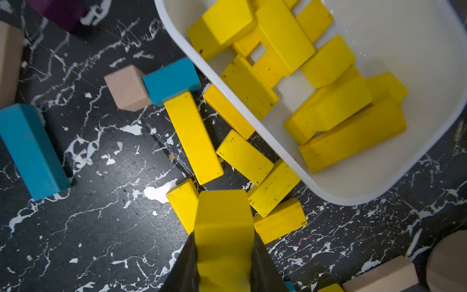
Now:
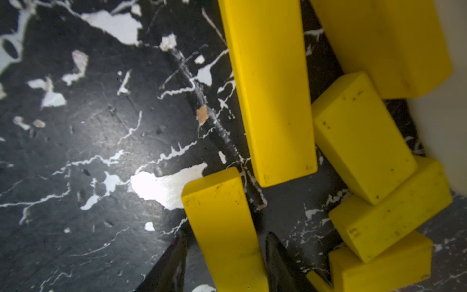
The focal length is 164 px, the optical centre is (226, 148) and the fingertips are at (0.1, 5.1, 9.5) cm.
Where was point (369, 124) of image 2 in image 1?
[242, 150]
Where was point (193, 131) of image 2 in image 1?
[168, 165]
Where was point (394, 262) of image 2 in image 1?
[281, 216]
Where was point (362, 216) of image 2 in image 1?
[253, 192]
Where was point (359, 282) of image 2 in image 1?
[264, 229]
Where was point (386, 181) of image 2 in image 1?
[259, 174]
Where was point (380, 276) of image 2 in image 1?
[275, 224]
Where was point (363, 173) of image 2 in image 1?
[246, 172]
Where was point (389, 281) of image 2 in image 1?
[282, 227]
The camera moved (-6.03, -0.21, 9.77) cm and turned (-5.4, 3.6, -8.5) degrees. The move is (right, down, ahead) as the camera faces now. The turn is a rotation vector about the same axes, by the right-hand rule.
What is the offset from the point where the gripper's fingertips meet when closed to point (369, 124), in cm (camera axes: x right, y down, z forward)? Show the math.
Same point in image 1: (242, 150)
Lens distortion: small
Without the rotation = (242, 150) rotated by (5.4, -3.6, 8.5) degrees = (232, 136)
Parallax in x = 232 - 369 = -137 px
Pixels from centre = 232 - 226 = 6 px
Depth = (focal length * move right - pixels from centre * move ahead) / parallax = (164 * (-6.03) - 6 * 9.77) / (-137) = (-988.92 - 58.62) / (-137) = -1047.54 / (-137) = 7.6 cm
Right of the camera = (x - centre x) * depth / focal length = (369 - 226) * 7.6 / 164 = 6.6 cm
Down from the camera = (y - centre y) * depth / focal length = (124 - 148) * 7.6 / 164 = -1.1 cm
Offset = (right, down, depth) - fingertips = (6.6, -1.1, 7.6) - (0.1, 5.1, 9.5) = (6.5, -6.2, -1.9) cm
If I closed now, would that point be between the fingertips? no
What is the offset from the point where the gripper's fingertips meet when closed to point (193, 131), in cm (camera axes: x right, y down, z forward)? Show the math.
Same point in image 1: (168, 165)
Lens distortion: small
Without the rotation = (168, 165) rotated by (5.4, -3.6, 8.5) degrees = (156, 140)
Parallax in x = 156 - 193 = -37 px
Pixels from centre = 156 - 226 = -70 px
Depth = (focal length * move right - pixels from centre * move ahead) / parallax = (164 * (-6.03) - (-70) * 9.77) / (-37) = (-988.92 - (-683.9)) / (-37) = -305.02 / (-37) = 8.2 cm
Right of the camera = (x - centre x) * depth / focal length = (193 - 226) * 8.2 / 164 = -1.6 cm
Down from the camera = (y - centre y) * depth / focal length = (131 - 148) * 8.2 / 164 = -0.8 cm
Offset = (right, down, depth) - fingertips = (-1.6, -0.8, 8.2) - (0.1, 5.1, 9.5) = (-1.7, -5.9, -1.3) cm
If I closed now, would that point be between the fingertips? no
